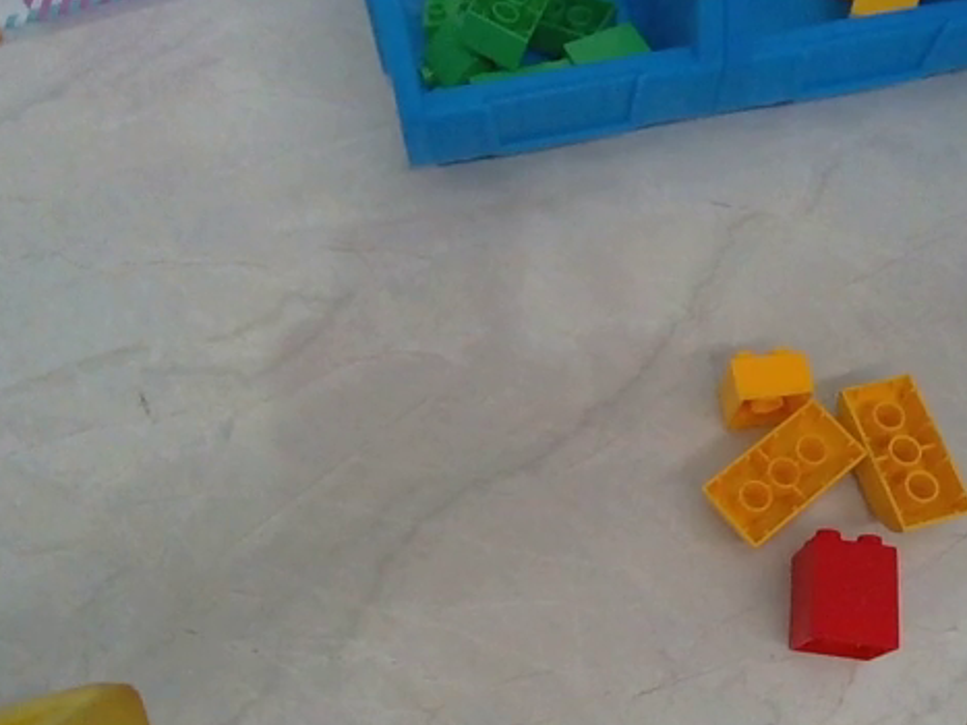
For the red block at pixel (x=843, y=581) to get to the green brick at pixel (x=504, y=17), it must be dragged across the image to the left.
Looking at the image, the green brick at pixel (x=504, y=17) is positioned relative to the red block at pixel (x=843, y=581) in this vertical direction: up.
